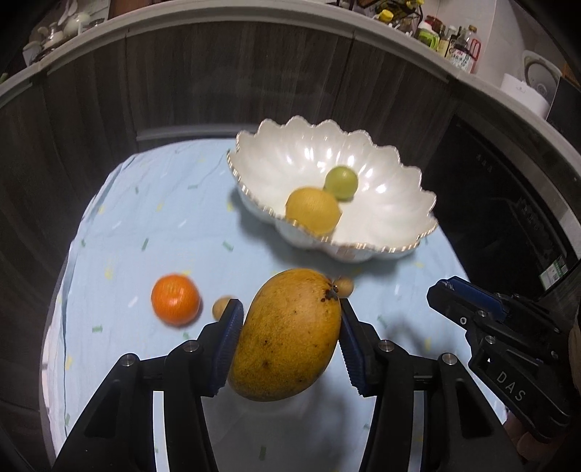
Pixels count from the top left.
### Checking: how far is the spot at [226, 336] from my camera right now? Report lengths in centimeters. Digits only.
8.4

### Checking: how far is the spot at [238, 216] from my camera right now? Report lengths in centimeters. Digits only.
26.8

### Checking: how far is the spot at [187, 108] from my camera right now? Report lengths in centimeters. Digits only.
47.5

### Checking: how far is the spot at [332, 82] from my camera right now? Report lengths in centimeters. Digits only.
46.9

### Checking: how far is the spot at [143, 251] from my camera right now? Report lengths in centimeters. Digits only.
21.1

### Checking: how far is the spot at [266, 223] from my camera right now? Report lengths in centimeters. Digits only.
26.8

